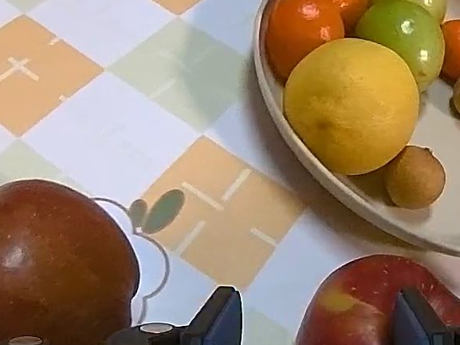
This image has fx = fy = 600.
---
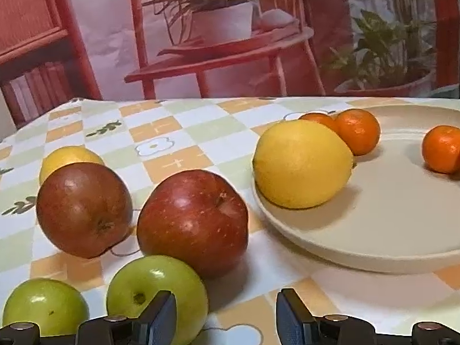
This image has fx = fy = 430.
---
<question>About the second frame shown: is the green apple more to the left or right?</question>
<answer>left</answer>
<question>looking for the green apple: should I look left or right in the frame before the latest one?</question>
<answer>right</answer>
